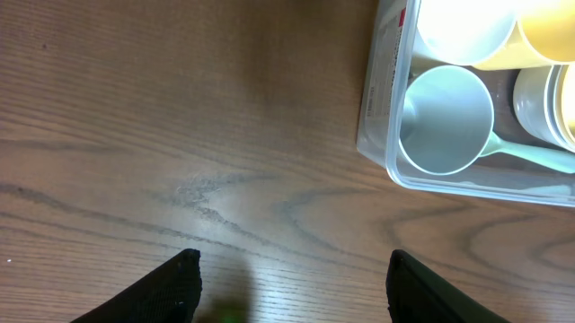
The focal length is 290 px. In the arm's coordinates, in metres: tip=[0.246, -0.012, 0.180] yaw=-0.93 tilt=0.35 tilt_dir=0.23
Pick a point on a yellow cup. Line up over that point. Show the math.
Yellow cup: pixel (540, 46)
Where the gripper would land: (260, 169)
Offset right in the picture ≈ 0.209 m
Offset up in the picture ≈ 0.106 m
Picture right, in the arm's axes = (cos(yaw), sin(yaw)) = (cos(-0.93), sin(-0.93)) = (0.598, -0.802)
Picture up, in the arm's axes = (-sin(yaw), cos(yaw)) = (0.802, 0.598)
Move = offset right * picture right + offset up * picture up = 0.209 * (0.598, -0.802) + 0.106 * (0.802, 0.598) = (0.210, -0.104) m
New position = tip + move = (0.246, -0.012) + (0.210, -0.104) = (0.456, -0.116) m
Length of the move = sqrt(0.210^2 + (-0.104)^2) = 0.234 m
Already lined up (within 0.02 m)? 0.234 >= 0.02, so no
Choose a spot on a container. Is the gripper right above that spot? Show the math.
Container: pixel (473, 182)
Where the gripper would land: (260, 169)
Offset right in the picture ≈ 0.156 m
Offset up in the picture ≈ 0.003 m
Picture right, in the arm's axes = (cos(yaw), sin(yaw)) = (cos(-0.93), sin(-0.93)) = (0.598, -0.802)
Picture up, in the arm's axes = (-sin(yaw), cos(yaw)) = (0.802, 0.598)
Move = offset right * picture right + offset up * picture up = 0.156 * (0.598, -0.802) + 0.003 * (0.802, 0.598) = (0.096, -0.123) m
New position = tip + move = (0.246, -0.012) + (0.096, -0.123) = (0.342, -0.135) m
Length of the move = sqrt(0.096^2 + (-0.123)^2) = 0.156 m
Lined up (within 0.02 m)? 0.156 >= 0.02, so no
